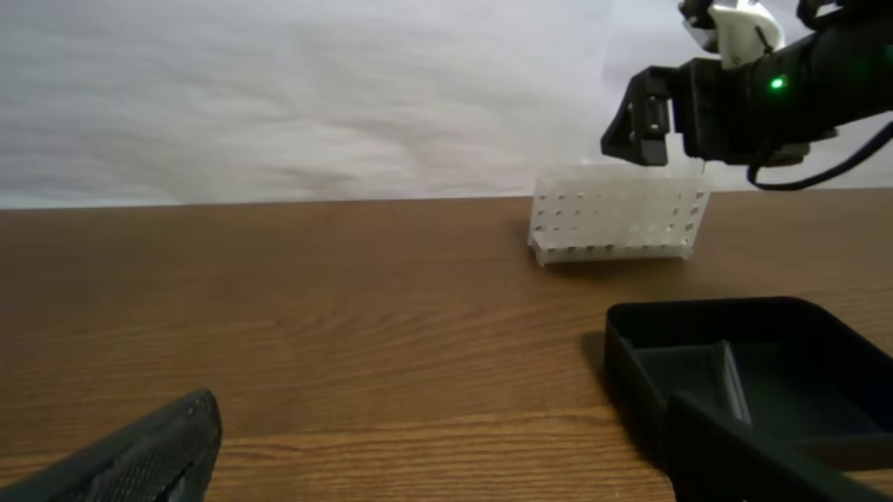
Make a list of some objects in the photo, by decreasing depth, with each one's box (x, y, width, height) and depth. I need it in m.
- white perforated plastic rack: [529, 162, 181, 103], 0.470 m
- black plastic bin: [606, 297, 287, 173], 0.358 m

